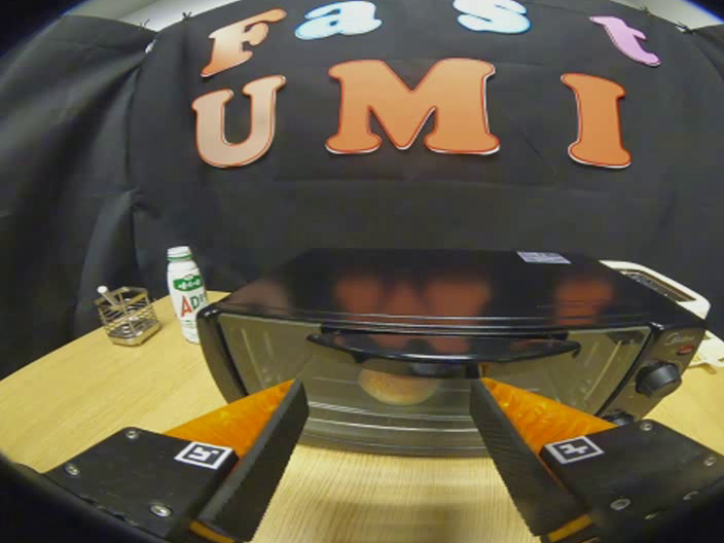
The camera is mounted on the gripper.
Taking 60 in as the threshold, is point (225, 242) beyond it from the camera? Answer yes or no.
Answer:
No.
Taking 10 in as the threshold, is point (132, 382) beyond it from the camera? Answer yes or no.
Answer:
Yes.
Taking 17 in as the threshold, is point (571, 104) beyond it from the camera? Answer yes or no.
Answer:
Yes.
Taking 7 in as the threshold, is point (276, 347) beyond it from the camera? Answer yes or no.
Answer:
Yes.
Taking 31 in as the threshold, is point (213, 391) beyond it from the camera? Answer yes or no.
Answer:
No.
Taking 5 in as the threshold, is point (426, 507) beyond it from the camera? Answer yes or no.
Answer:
Yes.
